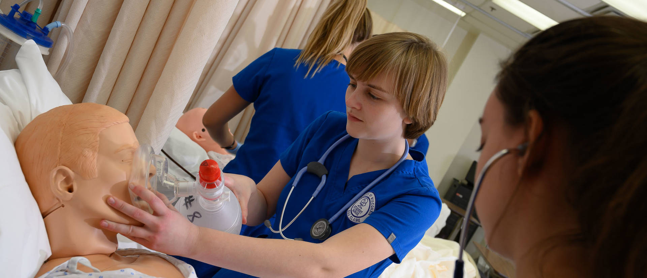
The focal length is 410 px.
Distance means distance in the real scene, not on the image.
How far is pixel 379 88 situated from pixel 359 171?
266 mm

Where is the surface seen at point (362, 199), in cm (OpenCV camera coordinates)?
(11, 17, 112)

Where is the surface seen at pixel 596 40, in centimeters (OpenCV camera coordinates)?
(33, -12, 49)

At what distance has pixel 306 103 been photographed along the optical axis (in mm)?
1646

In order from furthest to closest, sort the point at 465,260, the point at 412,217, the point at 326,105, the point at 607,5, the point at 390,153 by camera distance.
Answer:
1. the point at 607,5
2. the point at 465,260
3. the point at 326,105
4. the point at 390,153
5. the point at 412,217

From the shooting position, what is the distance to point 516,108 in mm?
564

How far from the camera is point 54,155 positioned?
3.24ft

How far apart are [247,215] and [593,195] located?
978 mm

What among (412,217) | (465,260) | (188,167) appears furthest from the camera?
(465,260)

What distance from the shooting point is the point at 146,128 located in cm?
143

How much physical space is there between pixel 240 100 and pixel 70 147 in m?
0.80

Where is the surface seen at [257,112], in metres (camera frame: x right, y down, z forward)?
(-0.27, -0.11, 1.69)

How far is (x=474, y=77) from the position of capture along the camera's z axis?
541 cm

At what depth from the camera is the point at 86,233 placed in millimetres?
975

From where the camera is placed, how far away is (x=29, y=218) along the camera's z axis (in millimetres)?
890

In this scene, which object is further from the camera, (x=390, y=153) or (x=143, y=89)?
(x=143, y=89)

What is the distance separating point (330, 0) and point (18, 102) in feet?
7.60

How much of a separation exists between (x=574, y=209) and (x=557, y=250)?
2.5 inches

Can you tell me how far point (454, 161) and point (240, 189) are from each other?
5.03 meters

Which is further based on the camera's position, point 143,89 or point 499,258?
point 499,258

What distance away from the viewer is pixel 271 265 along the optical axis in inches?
34.7

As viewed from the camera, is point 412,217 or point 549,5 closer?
point 412,217

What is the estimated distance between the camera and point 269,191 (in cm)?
136
